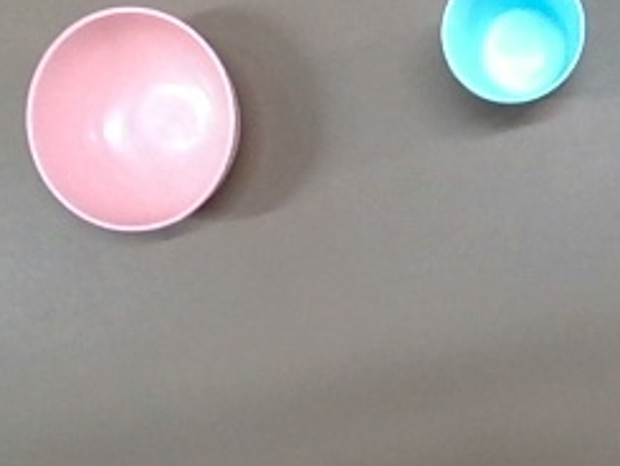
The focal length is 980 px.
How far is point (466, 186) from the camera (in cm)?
61.3
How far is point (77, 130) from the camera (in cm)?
61.0
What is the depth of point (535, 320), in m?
0.61
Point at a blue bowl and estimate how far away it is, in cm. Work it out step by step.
Position in the image: (514, 18)
Edges: (441, 30), (583, 30)
Apparent size = 583 − 441 = 142 px
Physical size ≈ 8.0 cm
Distance = focal length × physical size / apparent size = 980 × 8.0 / 142 = 55.2 cm
